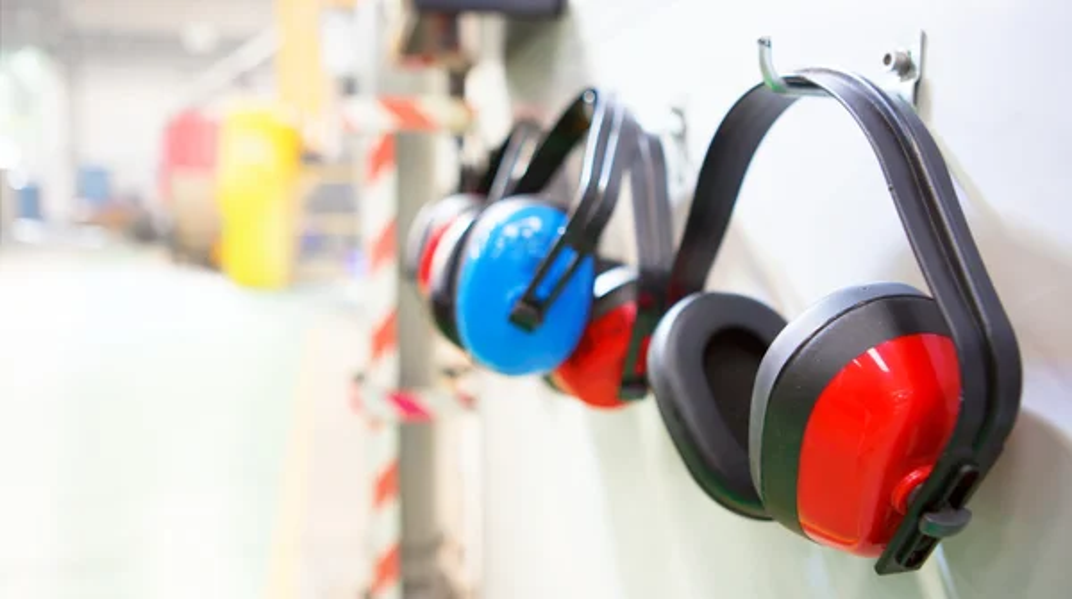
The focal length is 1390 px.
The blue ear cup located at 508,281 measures 71 millimeters across.
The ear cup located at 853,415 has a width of 71 millimeters.
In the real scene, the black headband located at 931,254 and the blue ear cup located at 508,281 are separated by 282 millimeters, point to point.
